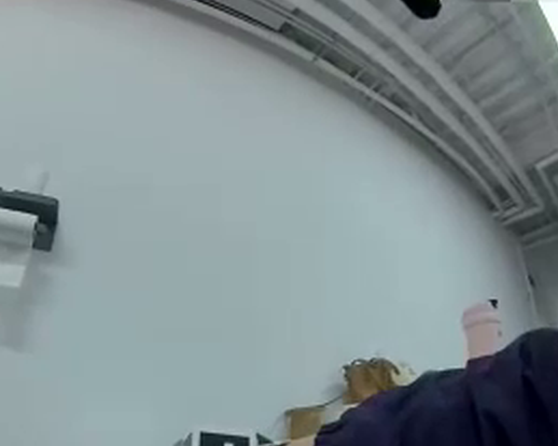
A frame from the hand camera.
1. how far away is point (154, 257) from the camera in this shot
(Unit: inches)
Point (154, 257) is at a depth of 33 inches.
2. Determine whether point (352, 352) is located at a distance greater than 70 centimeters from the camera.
yes
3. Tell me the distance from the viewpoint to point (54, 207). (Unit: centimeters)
The range from the camera to point (54, 207) is 66 centimeters.
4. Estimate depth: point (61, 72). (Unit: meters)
Relative to the camera, point (61, 72) sits at a depth of 0.99 meters.
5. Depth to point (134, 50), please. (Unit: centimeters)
From the lens, point (134, 50) is about 125 centimeters away.
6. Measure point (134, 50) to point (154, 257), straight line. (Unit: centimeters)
Measured in 3D, the distance from point (134, 50) to point (154, 257) is 93 centimeters.
